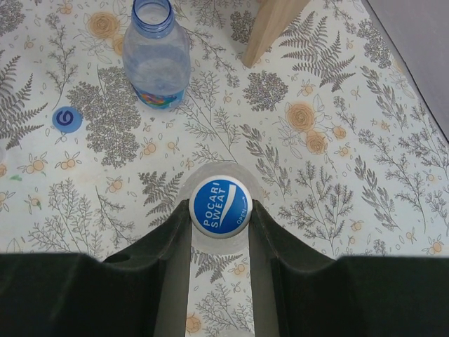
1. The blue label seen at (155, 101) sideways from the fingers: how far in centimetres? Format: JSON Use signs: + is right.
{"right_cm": -7.6}
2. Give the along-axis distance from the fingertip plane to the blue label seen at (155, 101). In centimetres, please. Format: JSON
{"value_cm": 17.3}
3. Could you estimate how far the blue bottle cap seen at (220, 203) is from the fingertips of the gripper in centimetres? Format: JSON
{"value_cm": 2.5}
